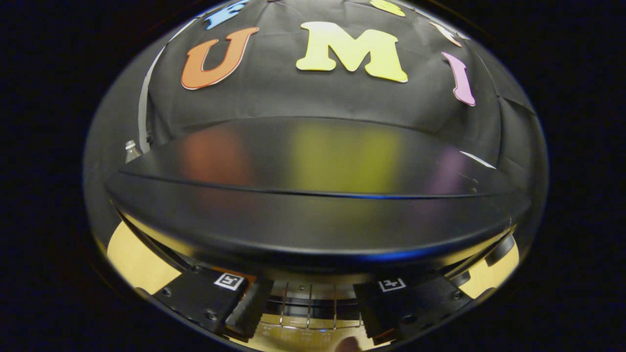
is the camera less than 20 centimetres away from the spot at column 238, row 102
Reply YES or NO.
NO
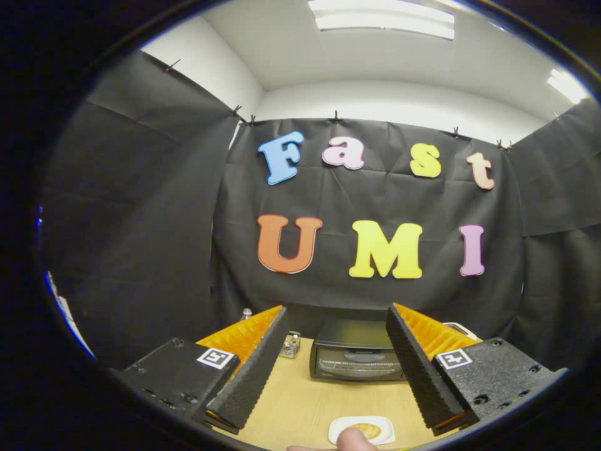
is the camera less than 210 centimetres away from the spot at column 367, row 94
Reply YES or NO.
YES
